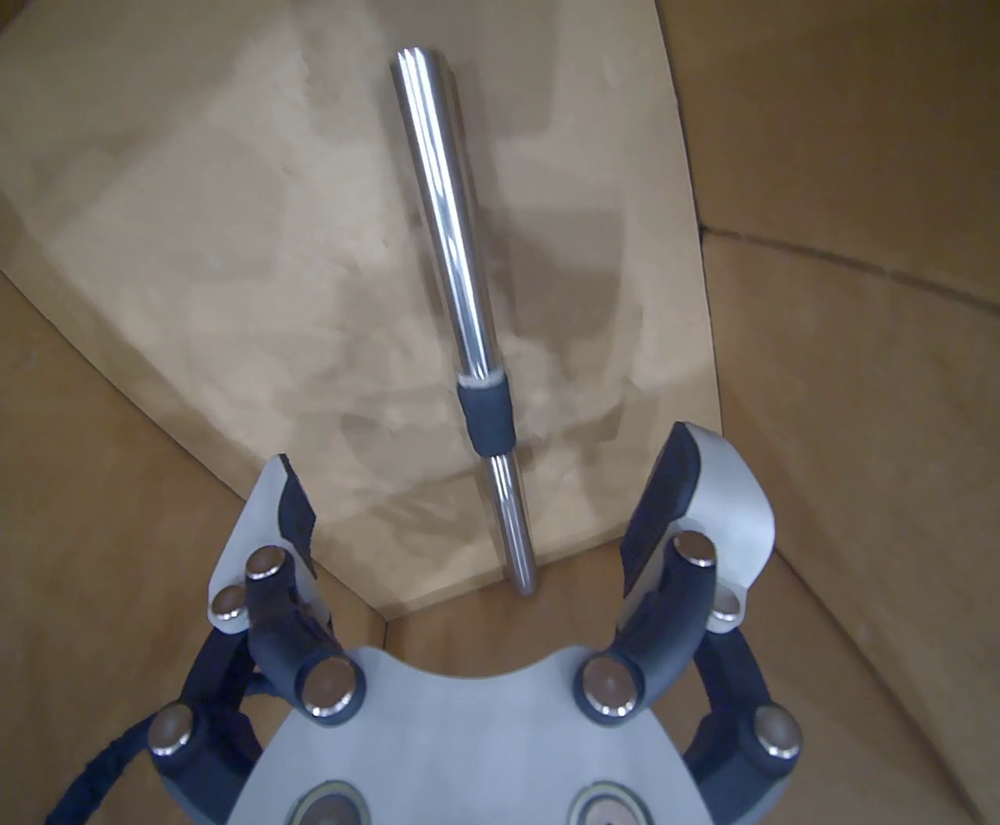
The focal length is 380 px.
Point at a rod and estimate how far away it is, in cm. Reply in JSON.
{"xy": [425, 84], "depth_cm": 8.8}
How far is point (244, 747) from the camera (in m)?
0.068
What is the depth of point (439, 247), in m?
0.112
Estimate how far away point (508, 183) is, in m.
0.114
